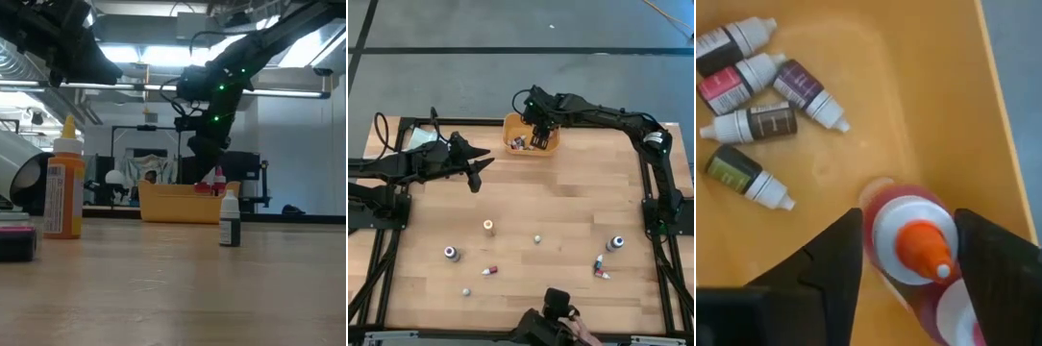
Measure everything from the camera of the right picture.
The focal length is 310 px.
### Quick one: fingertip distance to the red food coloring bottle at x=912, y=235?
0.018 metres

